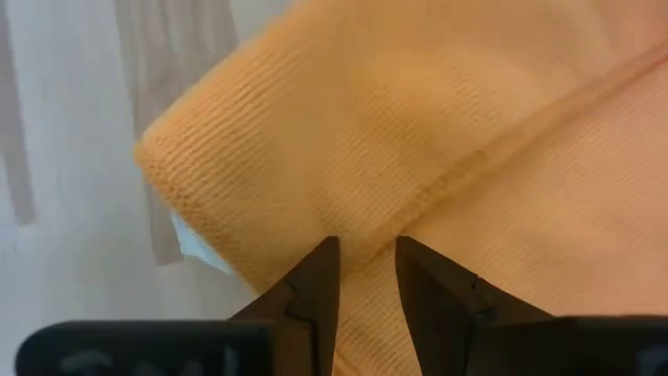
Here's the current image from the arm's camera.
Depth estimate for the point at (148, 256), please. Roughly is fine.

0.13m.

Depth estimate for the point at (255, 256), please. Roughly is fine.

0.11m.

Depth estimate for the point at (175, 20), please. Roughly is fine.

0.13m.

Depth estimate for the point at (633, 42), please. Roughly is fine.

0.12m.

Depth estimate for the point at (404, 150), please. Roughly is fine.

0.11m.

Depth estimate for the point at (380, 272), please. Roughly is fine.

0.12m.

